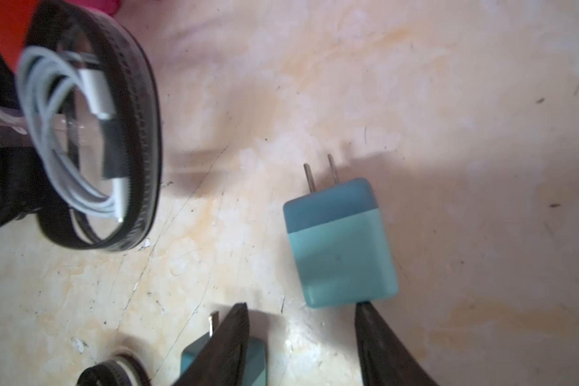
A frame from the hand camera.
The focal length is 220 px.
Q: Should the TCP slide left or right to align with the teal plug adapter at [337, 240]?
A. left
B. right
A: B.
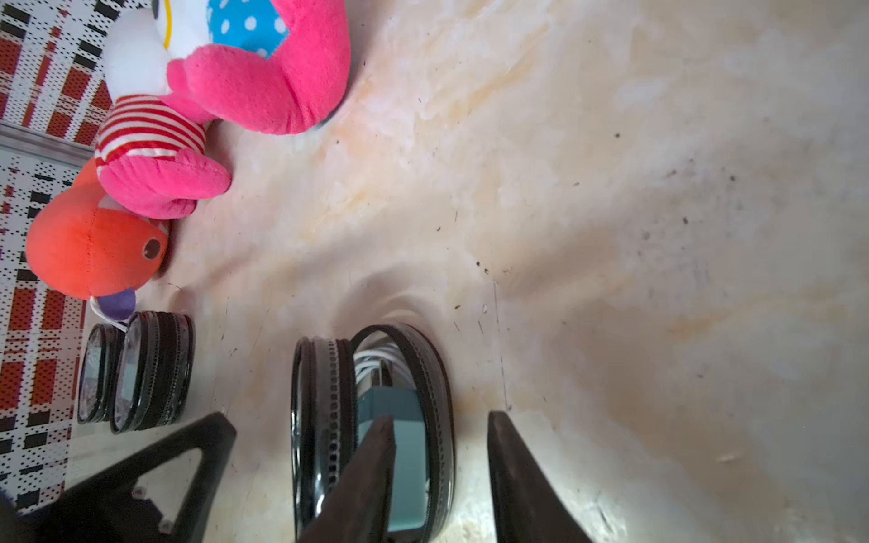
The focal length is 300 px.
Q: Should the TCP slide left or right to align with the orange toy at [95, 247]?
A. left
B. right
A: A.
